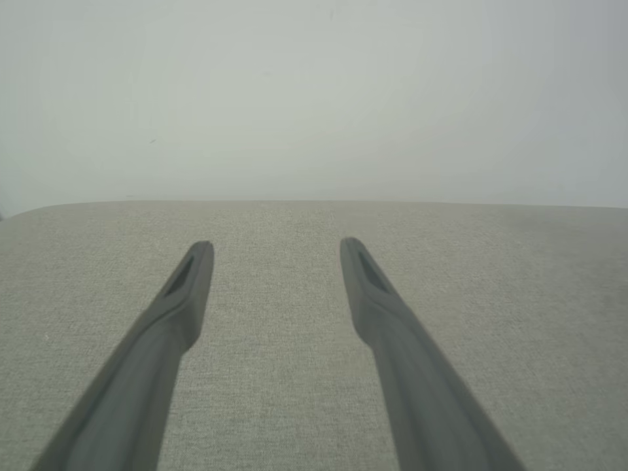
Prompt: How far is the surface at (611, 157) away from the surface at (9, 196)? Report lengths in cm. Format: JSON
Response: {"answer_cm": 125.6}

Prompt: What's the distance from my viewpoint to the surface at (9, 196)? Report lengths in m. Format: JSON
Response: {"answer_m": 0.588}

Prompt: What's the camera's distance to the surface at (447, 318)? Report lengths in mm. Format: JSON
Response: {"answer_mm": 283}

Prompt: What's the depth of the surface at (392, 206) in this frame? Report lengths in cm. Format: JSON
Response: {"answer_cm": 47.5}

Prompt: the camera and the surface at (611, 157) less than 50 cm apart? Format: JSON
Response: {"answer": false}

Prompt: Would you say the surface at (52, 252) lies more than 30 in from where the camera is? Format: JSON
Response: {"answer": false}

